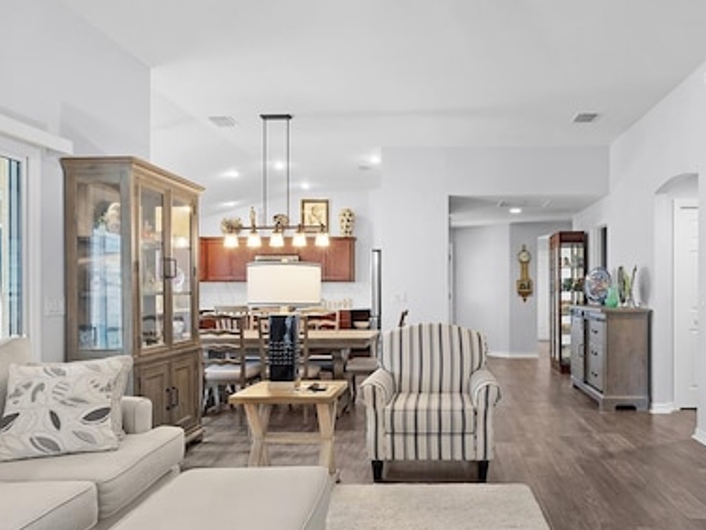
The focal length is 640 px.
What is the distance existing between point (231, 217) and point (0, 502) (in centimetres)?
871

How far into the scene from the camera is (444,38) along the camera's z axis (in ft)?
14.0

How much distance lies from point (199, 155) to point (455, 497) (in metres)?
5.57

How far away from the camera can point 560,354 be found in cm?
844

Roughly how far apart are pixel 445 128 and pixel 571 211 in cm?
362

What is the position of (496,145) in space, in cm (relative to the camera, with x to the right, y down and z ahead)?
(163, -134, 712)

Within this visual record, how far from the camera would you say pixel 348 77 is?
5119 mm

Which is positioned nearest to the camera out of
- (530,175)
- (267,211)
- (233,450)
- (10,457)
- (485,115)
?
(10,457)

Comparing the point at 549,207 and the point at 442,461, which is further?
the point at 549,207

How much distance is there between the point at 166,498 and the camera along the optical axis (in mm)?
2208

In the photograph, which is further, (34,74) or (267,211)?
(267,211)

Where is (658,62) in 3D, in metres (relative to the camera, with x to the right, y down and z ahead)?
(2.24, -1.48, 4.53)

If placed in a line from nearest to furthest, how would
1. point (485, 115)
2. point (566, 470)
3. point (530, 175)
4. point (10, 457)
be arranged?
point (10, 457), point (566, 470), point (485, 115), point (530, 175)

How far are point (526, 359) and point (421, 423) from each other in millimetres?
7085

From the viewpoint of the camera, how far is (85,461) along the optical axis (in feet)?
8.91

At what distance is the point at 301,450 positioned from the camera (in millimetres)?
4640

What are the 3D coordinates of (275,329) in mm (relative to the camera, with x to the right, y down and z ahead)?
(-470, 408, 4029)

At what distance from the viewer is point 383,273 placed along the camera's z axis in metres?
7.24

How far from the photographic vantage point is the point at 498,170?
7.18 meters

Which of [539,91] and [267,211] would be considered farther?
[267,211]

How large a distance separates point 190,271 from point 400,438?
216 cm

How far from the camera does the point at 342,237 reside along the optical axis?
33.2 feet

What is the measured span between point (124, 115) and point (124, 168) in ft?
2.72
